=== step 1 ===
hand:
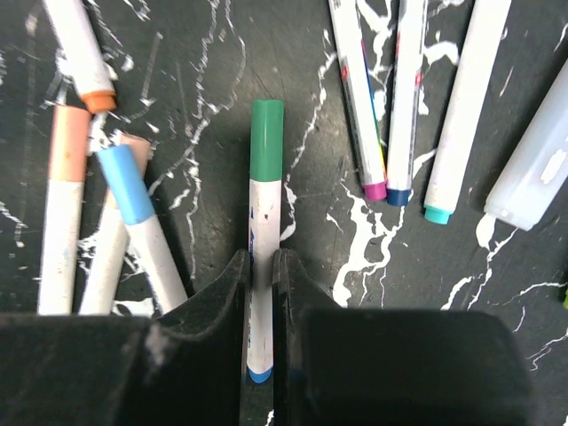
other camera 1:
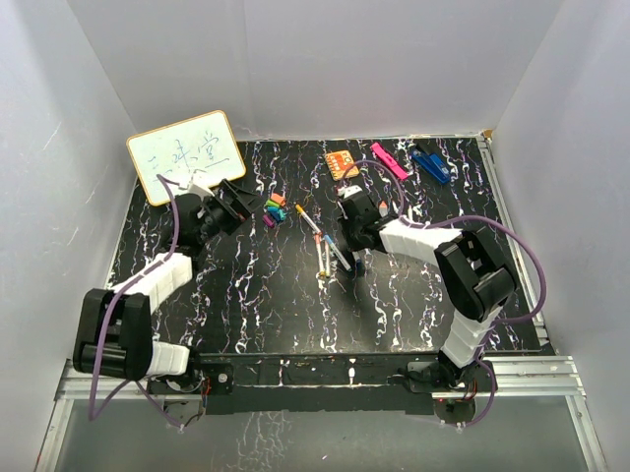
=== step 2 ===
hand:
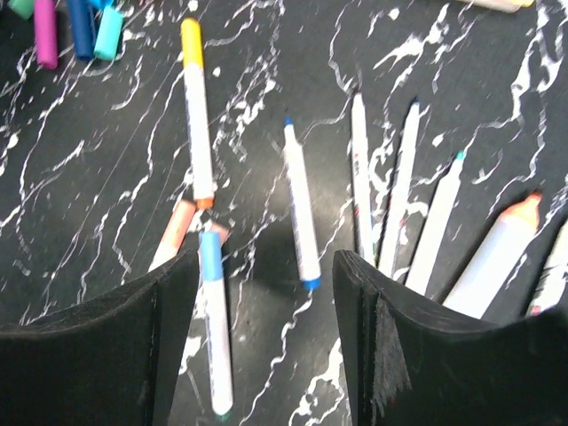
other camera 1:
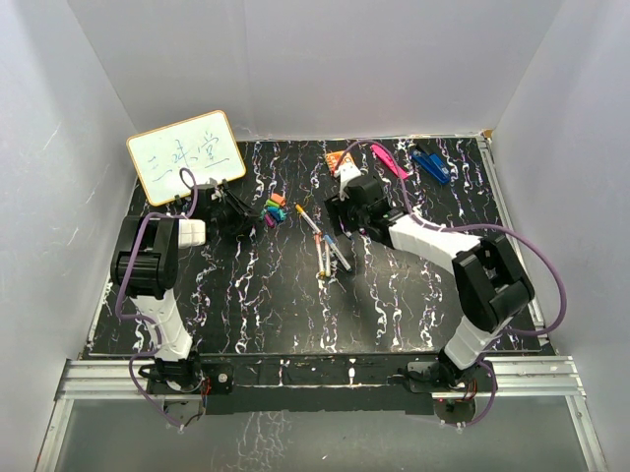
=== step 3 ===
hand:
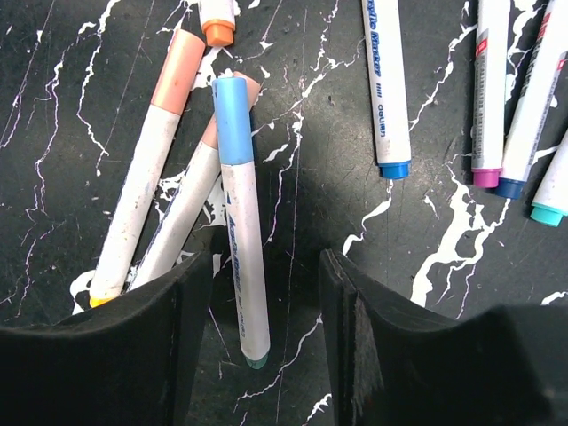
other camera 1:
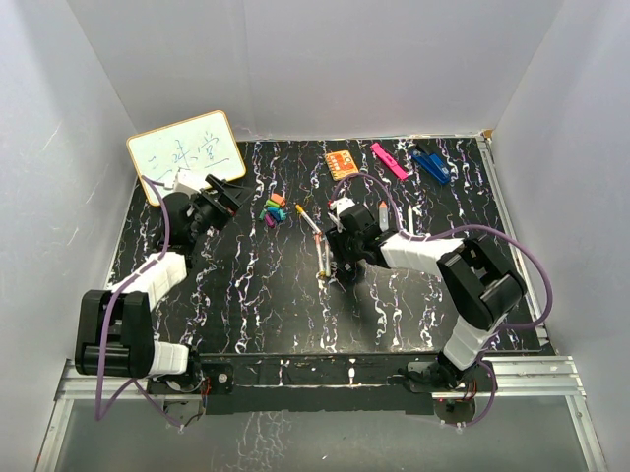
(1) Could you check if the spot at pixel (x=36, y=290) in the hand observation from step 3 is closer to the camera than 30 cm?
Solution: Yes
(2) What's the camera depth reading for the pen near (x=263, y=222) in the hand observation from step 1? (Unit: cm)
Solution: Maybe 13.6 cm.
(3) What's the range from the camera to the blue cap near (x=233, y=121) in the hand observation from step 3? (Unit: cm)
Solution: Close to 12.3 cm.
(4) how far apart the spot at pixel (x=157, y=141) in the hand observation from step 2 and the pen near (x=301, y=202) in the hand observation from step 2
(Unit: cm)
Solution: Somewhere around 10.5 cm.
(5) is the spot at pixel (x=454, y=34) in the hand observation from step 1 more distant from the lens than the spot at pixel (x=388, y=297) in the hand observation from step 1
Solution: No
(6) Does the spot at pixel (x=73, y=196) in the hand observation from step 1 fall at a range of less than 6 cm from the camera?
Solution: No
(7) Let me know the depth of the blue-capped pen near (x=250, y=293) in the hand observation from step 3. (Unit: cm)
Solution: Somewhere near 14.5 cm.
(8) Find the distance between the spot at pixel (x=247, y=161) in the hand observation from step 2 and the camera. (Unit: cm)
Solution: Around 23.3 cm.
